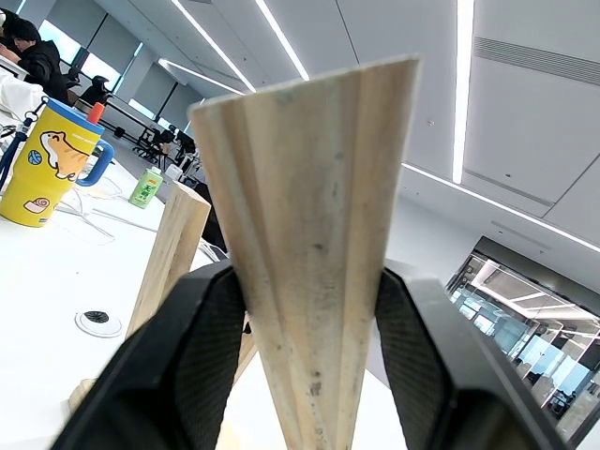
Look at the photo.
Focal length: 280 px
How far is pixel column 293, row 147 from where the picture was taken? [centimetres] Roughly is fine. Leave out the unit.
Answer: 6
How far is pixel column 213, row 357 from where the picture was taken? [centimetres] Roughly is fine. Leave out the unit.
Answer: 7
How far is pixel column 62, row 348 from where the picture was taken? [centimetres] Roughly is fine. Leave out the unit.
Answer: 31
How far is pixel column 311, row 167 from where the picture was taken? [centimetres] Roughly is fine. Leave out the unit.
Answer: 6
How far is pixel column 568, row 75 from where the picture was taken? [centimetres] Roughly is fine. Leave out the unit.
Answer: 180
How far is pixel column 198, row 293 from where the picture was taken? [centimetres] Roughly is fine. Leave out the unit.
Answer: 7
